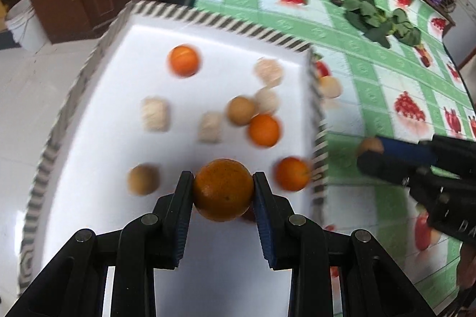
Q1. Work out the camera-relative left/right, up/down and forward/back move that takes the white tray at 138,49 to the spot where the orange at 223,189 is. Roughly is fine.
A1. 96 millimeters right; 118 millimeters down; 127 millimeters back

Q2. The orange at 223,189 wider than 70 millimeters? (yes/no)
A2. No

